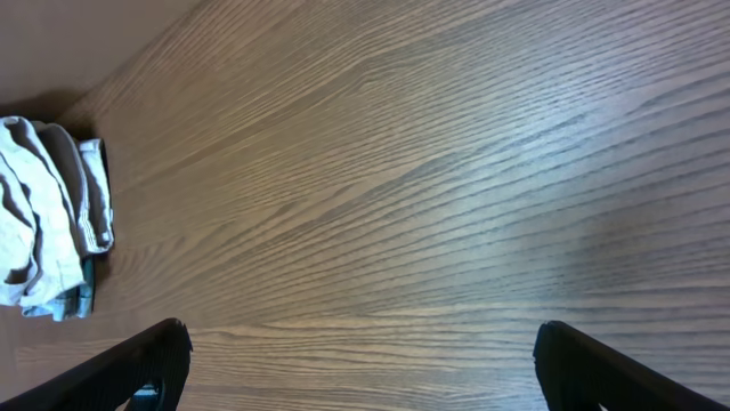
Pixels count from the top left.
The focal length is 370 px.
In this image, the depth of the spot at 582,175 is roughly 25.2 centimetres.
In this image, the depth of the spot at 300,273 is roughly 38.0 centimetres.
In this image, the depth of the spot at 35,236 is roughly 51.6 centimetres.
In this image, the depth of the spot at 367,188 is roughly 33.4 centimetres.
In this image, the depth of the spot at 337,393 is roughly 36.8 centimetres.
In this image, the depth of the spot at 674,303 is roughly 23.2 centimetres.
